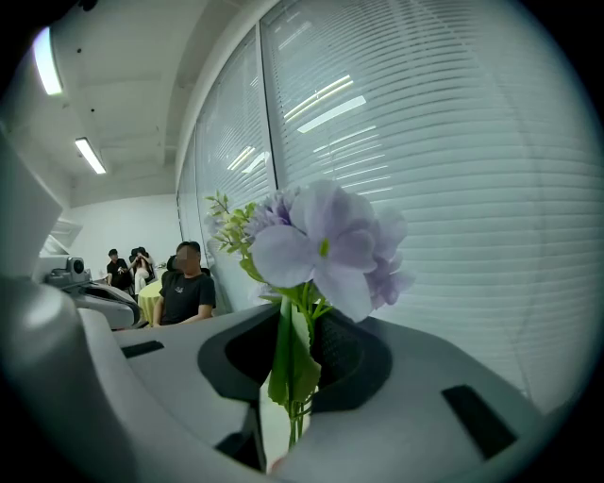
What distance is the surface at [171, 240] from the camera at? -> ~292.4 centimetres
Quick check: how far is the surface at [186, 290] from the surface at [238, 121]? -> ~109.1 centimetres
depth from camera for the surface at [174, 299] -> ~77.6 centimetres
Find the distance between the surface at [190, 181] and the surface at [174, 299]. -> ~121.5 centimetres
Estimate the distance that separates the surface at [171, 240] and the surface at [205, 147]. -> ~345.8 centimetres
Looking at this photo, what's the depth of the surface at [186, 290]? -> ~82.5 centimetres
Find the depth of the surface at [317, 154]. -> ~29.3 centimetres
Does the surface at [238, 121] lie beyond 30 centimetres of the camera? Answer yes or no. -> yes
